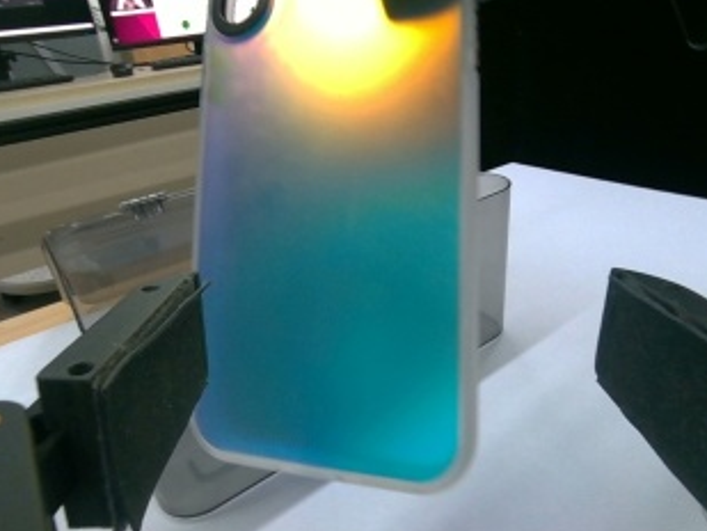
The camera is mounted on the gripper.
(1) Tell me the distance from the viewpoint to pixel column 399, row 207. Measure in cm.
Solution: Roughly 13.0 centimeters.
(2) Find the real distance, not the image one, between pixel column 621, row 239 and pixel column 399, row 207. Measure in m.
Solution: Roughly 0.361 meters.
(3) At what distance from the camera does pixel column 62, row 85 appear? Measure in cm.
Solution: Roughly 136.3 centimeters.
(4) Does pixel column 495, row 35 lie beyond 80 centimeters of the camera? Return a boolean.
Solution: True
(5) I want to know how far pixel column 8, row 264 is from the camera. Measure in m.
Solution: Roughly 1.261 meters.
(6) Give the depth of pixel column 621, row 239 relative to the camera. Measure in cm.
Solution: Roughly 42.0 centimeters.
